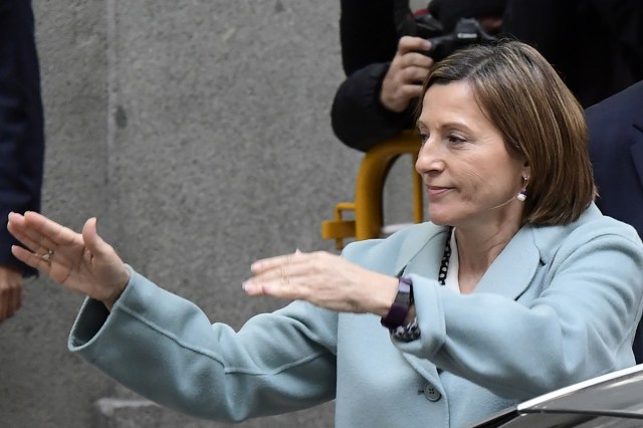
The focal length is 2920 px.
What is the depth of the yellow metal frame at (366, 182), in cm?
852.3
